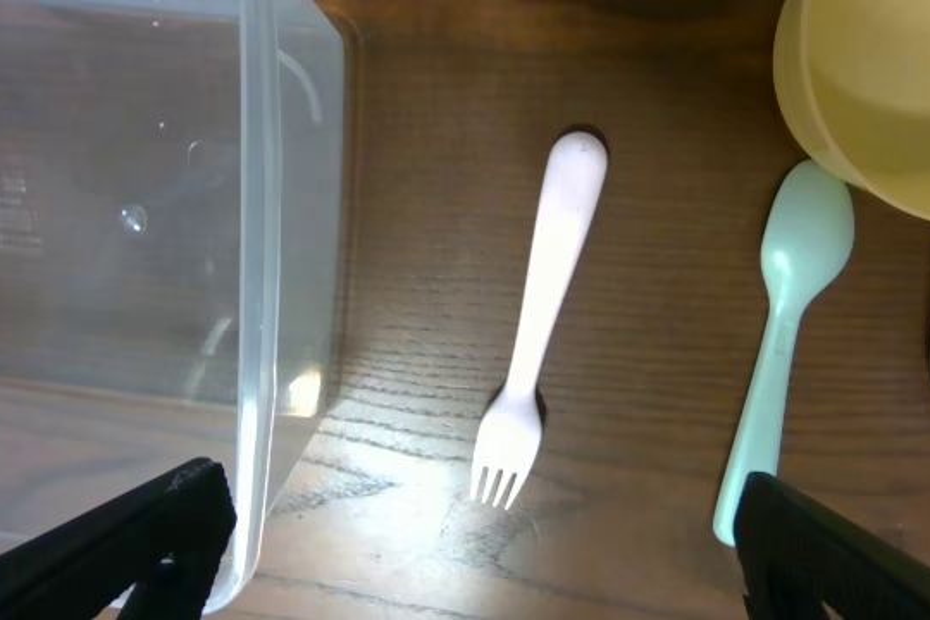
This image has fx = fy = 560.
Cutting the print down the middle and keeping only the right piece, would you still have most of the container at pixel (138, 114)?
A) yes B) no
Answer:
B
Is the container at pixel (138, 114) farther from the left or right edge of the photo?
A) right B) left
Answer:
A
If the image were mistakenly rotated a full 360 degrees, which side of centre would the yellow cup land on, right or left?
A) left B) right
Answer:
B
